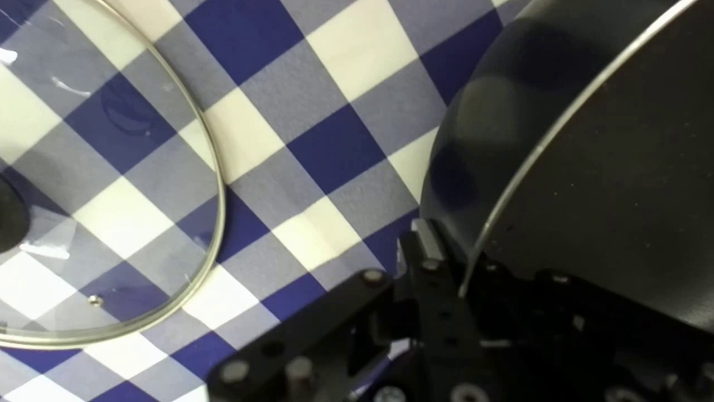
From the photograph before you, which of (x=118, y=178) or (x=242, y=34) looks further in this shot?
(x=118, y=178)

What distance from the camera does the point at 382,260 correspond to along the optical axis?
0.969 ft

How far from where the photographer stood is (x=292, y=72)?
22.8 centimetres

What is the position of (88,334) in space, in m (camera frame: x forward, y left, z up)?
(0.296, 0.194, -0.096)

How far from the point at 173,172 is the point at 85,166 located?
5.0 cm

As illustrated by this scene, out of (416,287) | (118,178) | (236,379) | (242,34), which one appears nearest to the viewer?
(236,379)

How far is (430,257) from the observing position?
0.444ft

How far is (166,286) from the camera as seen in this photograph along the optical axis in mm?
288

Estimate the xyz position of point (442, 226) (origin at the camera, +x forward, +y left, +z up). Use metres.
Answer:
(0.145, -0.030, -0.009)

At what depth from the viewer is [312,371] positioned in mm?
88

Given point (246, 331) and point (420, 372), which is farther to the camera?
point (246, 331)

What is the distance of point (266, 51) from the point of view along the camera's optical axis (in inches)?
8.73

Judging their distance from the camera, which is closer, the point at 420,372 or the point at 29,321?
the point at 420,372

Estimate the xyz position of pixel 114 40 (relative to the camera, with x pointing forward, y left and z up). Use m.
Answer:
(0.211, 0.125, 0.083)

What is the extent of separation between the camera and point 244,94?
231mm

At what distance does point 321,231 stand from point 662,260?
0.664 ft

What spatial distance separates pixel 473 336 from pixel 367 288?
1.32 inches

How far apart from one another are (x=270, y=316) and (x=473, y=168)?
0.233m

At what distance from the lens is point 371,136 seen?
25.0 centimetres

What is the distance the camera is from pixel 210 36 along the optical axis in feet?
0.707

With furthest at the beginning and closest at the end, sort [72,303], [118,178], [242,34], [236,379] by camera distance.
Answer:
[72,303] > [118,178] > [242,34] > [236,379]

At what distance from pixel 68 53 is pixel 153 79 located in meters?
0.041

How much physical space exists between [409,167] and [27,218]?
21.6cm
